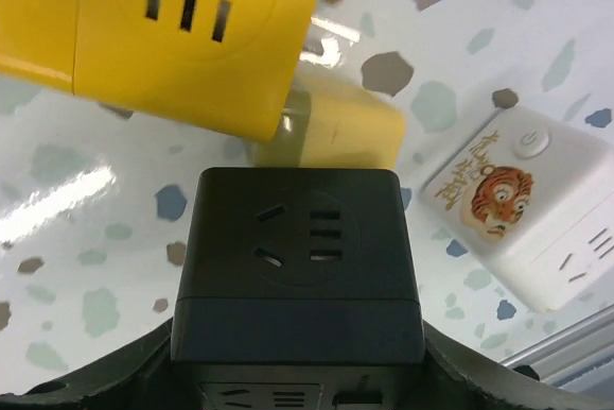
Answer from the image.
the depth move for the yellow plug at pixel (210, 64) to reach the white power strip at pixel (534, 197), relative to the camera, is farther
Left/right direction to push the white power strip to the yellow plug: left.
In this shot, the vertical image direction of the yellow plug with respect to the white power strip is up.
